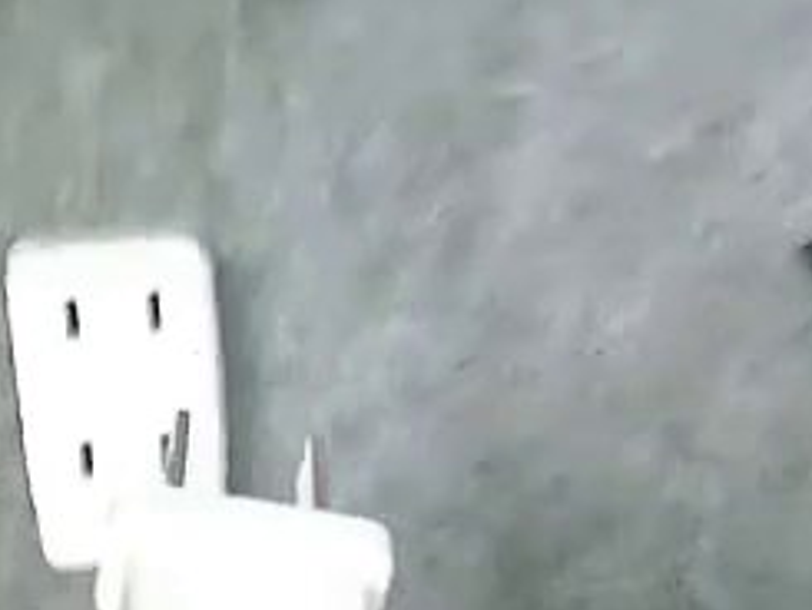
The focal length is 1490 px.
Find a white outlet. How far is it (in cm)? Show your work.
Location: (117, 353)
Edges: (22, 407), (220, 389)
Span in the image = √((220 − 22)² + (407 − 389)²) = 199 px
Real span ≈ 2.9 cm
Depth = focal length × real span ÷ span in the image = 1490 × 2.9 ÷ 199 = 21.7 cm
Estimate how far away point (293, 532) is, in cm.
12.7
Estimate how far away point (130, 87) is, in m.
0.227
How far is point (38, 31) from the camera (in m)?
0.222
